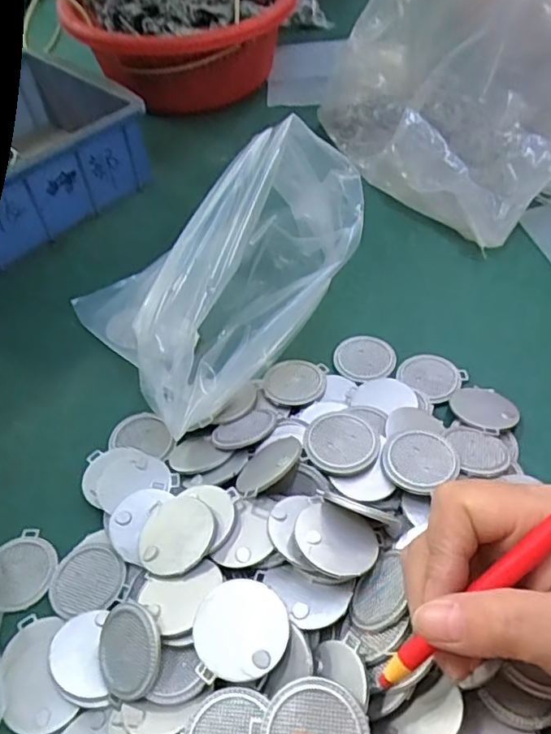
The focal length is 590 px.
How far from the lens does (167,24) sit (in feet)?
1.862

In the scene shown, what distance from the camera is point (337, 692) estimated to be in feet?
0.717

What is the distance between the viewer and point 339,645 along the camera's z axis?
248mm

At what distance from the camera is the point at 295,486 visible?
12.17 inches

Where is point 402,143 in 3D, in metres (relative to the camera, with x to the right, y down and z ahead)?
(0.106, -0.184, 0.500)

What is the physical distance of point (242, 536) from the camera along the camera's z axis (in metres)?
0.290

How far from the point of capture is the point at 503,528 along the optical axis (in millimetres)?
201

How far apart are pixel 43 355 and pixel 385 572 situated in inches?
11.25

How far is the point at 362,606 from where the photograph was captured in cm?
26.7

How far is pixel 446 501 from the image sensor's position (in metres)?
0.208

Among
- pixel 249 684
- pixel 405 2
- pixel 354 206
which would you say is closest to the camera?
pixel 249 684

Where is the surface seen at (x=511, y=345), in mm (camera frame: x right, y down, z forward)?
(162, -14, 402)

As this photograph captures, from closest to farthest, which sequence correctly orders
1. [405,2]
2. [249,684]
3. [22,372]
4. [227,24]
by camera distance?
1. [249,684]
2. [22,372]
3. [405,2]
4. [227,24]

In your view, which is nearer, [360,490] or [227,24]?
[360,490]

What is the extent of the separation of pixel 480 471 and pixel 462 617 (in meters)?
0.133

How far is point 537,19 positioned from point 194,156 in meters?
0.302

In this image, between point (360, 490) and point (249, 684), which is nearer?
point (249, 684)

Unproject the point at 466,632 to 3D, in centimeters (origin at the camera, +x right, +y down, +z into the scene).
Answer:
(6.3, 8.8, 18.9)

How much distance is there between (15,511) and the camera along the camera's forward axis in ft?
1.132

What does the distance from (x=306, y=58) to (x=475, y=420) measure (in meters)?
0.476

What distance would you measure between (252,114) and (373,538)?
1.558ft

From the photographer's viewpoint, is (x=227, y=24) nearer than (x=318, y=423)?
No

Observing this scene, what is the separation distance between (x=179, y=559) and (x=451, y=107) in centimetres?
45.4
